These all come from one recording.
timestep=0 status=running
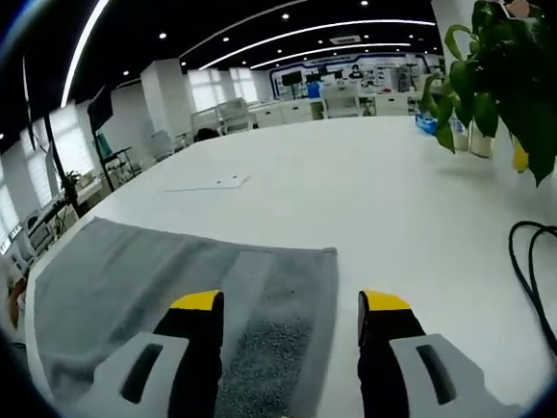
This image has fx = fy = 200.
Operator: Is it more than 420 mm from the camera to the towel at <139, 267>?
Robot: No.
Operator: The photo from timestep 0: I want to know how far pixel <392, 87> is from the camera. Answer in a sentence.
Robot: It's about 2269 mm away.
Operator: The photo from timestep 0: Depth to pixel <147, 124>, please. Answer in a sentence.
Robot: It's 3984 mm away.
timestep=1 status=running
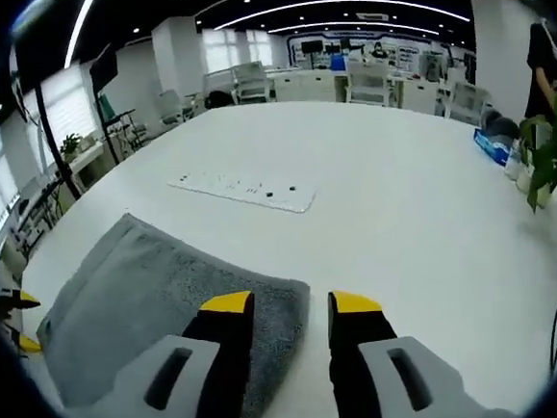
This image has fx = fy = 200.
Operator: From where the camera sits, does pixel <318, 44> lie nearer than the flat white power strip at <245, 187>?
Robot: No.
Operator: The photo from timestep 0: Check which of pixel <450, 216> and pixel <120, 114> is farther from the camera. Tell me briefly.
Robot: Looks like pixel <120, 114>.
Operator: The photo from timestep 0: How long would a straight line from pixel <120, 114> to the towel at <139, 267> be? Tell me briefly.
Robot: Around 5208 mm, point to point.
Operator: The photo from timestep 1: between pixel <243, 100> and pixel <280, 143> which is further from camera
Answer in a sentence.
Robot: That would be pixel <243, 100>.
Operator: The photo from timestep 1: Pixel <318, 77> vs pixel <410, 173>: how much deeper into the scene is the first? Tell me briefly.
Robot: About 1732 mm further away.
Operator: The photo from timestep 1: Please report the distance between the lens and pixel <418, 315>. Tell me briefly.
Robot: 129 mm, roughly.
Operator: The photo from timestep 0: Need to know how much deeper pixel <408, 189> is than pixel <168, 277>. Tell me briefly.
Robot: Just about 37 mm.
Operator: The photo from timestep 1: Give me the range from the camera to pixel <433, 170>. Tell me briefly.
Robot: Estimated at 280 mm.
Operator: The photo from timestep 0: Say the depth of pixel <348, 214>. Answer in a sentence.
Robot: Pixel <348, 214> sits about 221 mm away.
